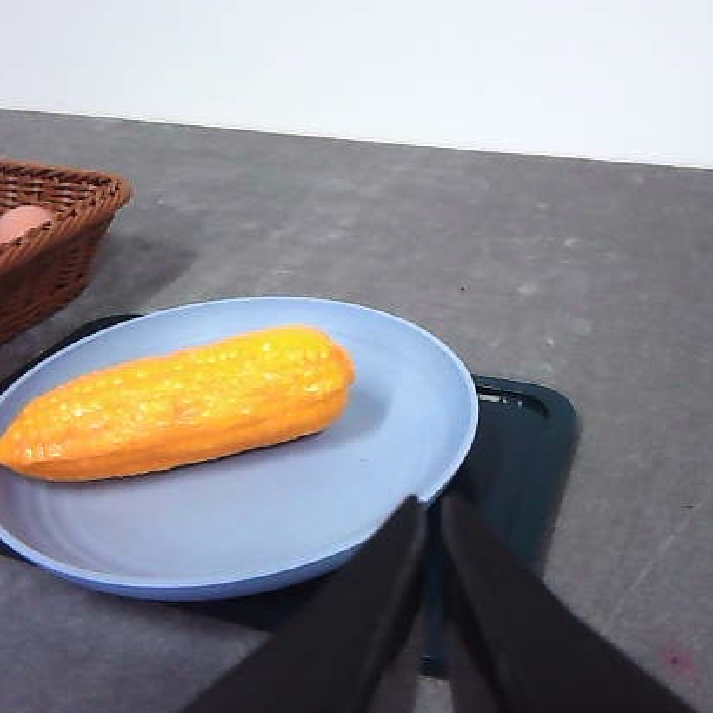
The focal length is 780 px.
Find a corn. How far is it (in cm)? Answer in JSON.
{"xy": [178, 400], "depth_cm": 30.4}
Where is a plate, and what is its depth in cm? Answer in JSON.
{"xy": [397, 437], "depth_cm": 34.2}
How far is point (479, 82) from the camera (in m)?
0.68
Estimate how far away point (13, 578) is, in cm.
28.4
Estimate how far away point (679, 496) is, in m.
0.32
